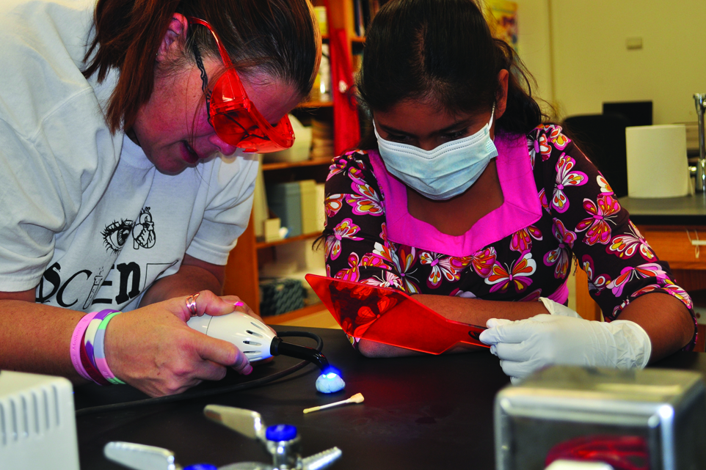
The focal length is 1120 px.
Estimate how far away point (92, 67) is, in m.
1.175
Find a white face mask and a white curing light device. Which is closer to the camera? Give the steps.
White face mask: at (439, 163), depth ≈ 139.1 cm
White curing light device: at (266, 343), depth ≈ 114.3 cm
Depths: 114.3 < 139.1
Closer: white curing light device
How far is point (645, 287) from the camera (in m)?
1.289
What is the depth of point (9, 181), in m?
1.079
